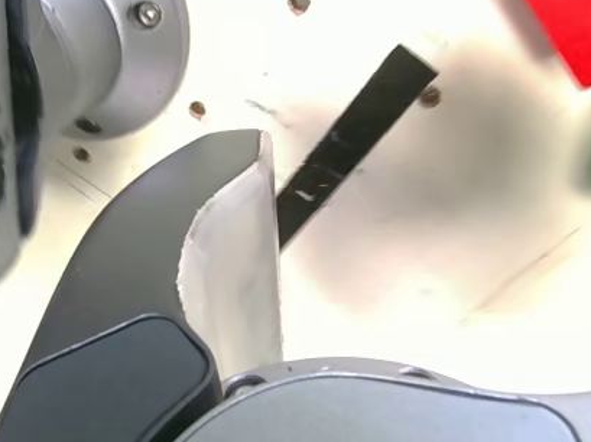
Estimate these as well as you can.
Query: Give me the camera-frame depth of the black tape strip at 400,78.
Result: 225 mm
